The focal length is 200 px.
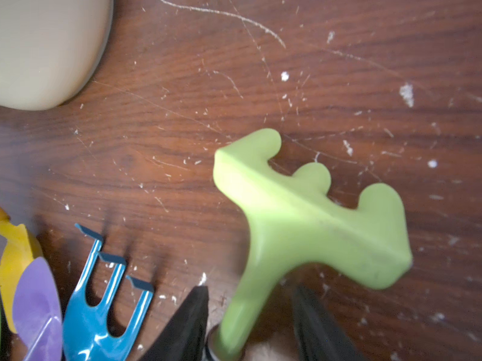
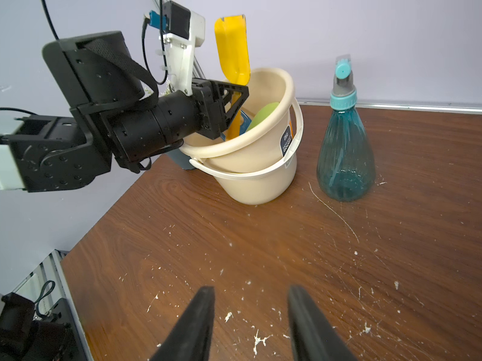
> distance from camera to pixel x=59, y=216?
Approx. 60 centimeters
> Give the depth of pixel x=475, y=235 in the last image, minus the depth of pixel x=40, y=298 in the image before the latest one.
10 centimeters
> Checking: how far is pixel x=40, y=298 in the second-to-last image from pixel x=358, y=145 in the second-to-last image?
Approx. 26 centimeters
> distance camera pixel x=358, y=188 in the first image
Approx. 10 centimeters
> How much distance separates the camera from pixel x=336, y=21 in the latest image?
Approx. 42 centimeters
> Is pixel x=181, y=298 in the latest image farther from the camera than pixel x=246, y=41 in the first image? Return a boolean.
True
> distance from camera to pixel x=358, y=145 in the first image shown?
Approx. 10 centimeters
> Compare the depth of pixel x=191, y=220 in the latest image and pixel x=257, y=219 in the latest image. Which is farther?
Pixel x=191, y=220 in the latest image
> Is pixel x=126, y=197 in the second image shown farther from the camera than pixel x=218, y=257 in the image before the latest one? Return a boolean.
True
